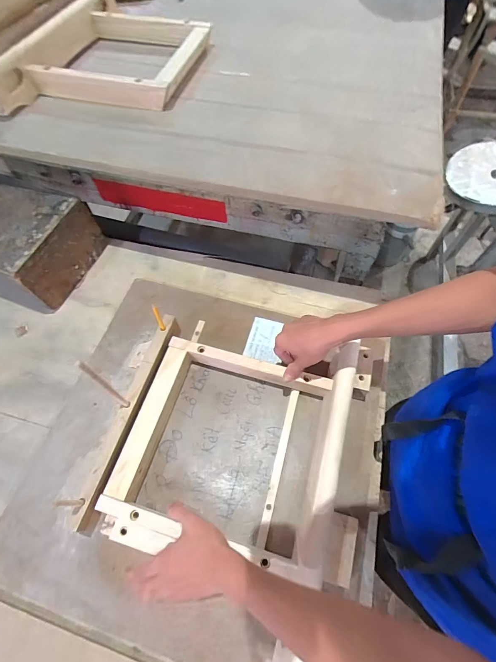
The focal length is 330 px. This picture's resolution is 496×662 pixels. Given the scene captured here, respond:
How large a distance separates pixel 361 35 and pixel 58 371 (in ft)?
3.328

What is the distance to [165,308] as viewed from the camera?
27.90 inches

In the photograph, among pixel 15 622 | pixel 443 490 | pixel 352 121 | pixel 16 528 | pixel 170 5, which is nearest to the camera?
pixel 443 490

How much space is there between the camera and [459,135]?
2.268m

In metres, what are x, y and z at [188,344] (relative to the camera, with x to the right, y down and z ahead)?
(-0.107, 0.024, 0.603)

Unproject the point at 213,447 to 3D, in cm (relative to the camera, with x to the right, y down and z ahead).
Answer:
(-5.9, 19.9, 57.6)

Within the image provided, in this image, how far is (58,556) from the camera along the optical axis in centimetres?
50.7

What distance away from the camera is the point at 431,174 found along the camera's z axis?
0.534 m

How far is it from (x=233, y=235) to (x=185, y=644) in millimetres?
750

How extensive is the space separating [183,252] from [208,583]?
25.09 inches

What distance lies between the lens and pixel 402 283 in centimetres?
175.4

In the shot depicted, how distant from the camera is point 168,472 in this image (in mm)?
558

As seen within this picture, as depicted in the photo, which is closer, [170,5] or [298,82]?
[298,82]

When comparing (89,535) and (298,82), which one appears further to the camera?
(298,82)

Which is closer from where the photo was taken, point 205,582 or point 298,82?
point 205,582

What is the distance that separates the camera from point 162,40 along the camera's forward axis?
0.777m

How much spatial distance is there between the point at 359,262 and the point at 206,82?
515 millimetres

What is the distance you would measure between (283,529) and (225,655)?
0.552 feet

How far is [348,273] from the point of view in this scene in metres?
0.836

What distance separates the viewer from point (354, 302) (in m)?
0.720

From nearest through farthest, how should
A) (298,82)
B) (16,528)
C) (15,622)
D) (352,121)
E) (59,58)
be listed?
(15,622)
(16,528)
(352,121)
(298,82)
(59,58)

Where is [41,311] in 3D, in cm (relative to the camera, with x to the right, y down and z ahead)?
(-45.5, -4.4, 73.4)

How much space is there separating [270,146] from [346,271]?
37.0cm
